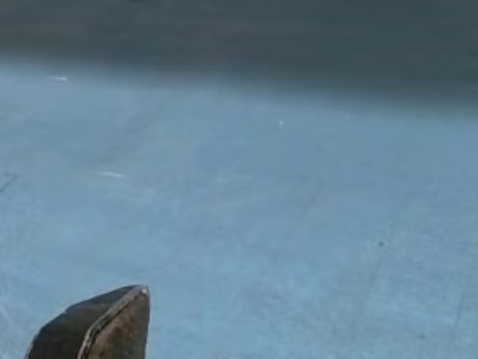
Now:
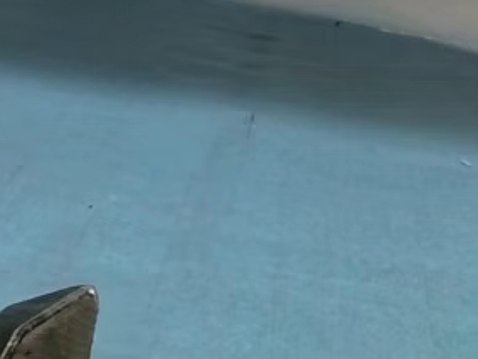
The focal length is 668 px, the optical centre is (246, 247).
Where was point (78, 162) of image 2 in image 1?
[367, 193]
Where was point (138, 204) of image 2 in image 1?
[431, 243]
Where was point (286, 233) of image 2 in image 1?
out of view
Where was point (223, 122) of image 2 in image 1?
out of view
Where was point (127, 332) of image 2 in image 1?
out of view
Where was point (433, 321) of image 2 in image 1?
out of view
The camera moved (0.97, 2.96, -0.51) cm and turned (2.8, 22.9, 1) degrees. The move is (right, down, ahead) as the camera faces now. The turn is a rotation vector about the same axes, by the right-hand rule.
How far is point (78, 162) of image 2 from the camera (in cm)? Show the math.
Match in image 1: (367, 193)
Lens distortion: small
Without the rotation = (367, 193) rotated by (-2.8, -22.9, -1) degrees = (96, 226)
Shift in y = 226 - 162 = 64 px
Pixels from centre = 226 - 247 = -21 px
Depth = (focal length × move down - pixels from centre × move ahead) / shift = (668 × 2.96 - (-21) × (-0.51)) / 64 = (1977.28 - 10.71) / 64 = 1966.57 / 64 = 30.7 cm
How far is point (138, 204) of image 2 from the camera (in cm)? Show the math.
Match in image 1: (431, 243)
Lens distortion: small
Without the rotation = (431, 243) rotated by (-2.8, -22.9, -1) degrees = (159, 275)
Shift in y = 275 - 204 = 71 px
Pixels from centre = 275 - 247 = 28 px
Depth = (focal length × move down - pixels from centre × move ahead) / shift = (668 × 2.96 - 28 × (-0.51)) / 71 = (1977.28 - (-14.28)) / 71 = 1991.56 / 71 = 28.1 cm
